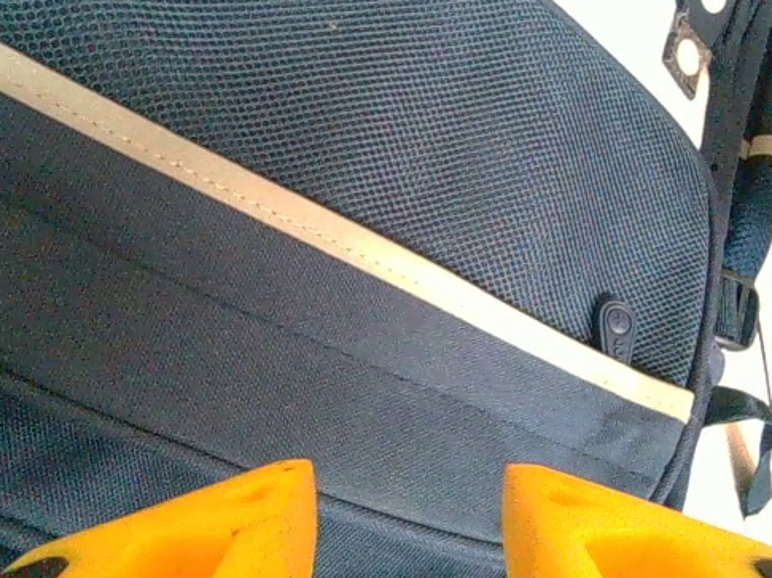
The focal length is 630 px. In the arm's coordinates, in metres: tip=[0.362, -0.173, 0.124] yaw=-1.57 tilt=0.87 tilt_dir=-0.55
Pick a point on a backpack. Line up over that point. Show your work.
Backpack: at (280, 169)
Going straight down, the gripper lands at: (277, 470)
Gap right in the picture ≈ -0.005 m
Gap up in the picture ≈ 0.068 m
Picture right, in the arm's axes = (cos(yaw), sin(yaw)) = (cos(-1.57), sin(-1.57)) = (0.001, -1.000)
Picture up, in the arm's axes = (-sin(yaw), cos(yaw)) = (1.000, 0.001)
Move = gap right × picture right + gap up × picture up = -0.005 × (0.001, -1.000) + 0.068 × (1.000, 0.001) = (0.068, 0.005) m
New position = tip + move = (0.362, -0.173) + (0.068, 0.005) = (0.430, -0.168) m
Length of the move = √(0.068² + 0.005²) = 0.068 m
Already lined up (within 0.02 m)? 0.068 ≥ 0.02, so no
